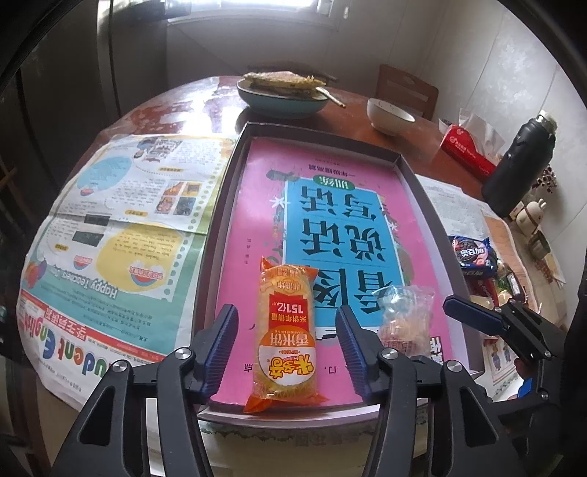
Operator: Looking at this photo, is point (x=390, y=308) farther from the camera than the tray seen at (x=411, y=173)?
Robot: nope
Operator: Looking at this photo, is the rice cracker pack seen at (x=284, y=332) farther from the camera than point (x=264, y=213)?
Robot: nope
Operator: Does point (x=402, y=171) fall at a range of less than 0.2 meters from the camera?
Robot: nope
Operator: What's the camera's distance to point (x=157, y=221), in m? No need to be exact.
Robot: 0.20 meters
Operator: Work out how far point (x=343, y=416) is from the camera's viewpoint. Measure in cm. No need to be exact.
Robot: 11 centimeters
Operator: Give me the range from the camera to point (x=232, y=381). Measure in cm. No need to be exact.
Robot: 12 centimeters
